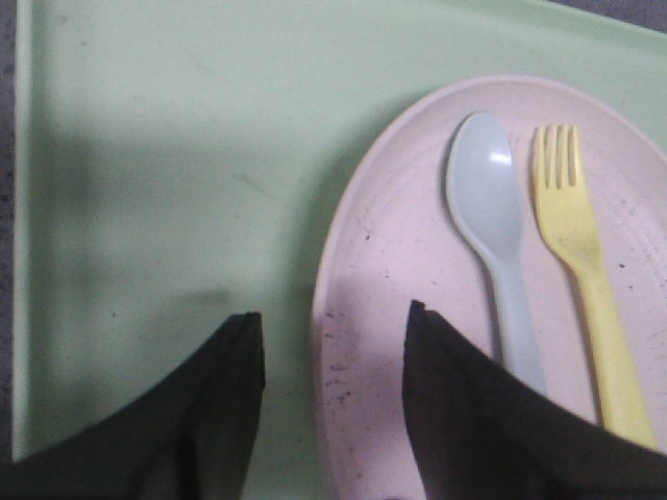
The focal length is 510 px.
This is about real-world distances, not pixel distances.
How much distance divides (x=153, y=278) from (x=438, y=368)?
0.261 feet

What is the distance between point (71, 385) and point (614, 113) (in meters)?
0.20

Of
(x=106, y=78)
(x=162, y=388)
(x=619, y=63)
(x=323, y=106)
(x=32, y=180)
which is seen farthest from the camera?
(x=619, y=63)

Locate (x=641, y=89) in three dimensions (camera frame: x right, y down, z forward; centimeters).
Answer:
(15.7, -7.0, 26.3)

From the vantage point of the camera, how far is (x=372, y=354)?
15.5cm

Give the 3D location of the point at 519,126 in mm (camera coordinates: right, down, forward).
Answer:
(70, -38, 193)

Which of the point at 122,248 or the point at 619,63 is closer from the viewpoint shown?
the point at 122,248

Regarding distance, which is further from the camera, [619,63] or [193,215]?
[619,63]

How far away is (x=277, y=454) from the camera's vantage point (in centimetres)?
13.9

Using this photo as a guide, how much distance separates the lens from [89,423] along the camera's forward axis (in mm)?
123

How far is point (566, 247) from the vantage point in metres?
0.20

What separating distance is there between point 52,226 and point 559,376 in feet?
0.56

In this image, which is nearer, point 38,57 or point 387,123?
point 38,57

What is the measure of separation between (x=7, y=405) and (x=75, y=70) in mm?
87

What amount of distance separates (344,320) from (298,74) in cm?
8.3

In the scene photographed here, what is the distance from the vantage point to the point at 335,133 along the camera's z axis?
0.566 feet

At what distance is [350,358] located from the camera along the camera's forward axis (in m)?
0.15

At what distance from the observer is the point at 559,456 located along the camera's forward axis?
2.49 inches

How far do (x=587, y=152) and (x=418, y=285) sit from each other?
0.314 feet

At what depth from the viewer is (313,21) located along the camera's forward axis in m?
0.18

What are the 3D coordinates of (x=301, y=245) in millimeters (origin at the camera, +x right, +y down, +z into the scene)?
(-10, 6, 158)

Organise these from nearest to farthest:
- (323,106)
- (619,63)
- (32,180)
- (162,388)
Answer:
(162,388)
(32,180)
(323,106)
(619,63)

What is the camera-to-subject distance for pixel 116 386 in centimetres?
12.7
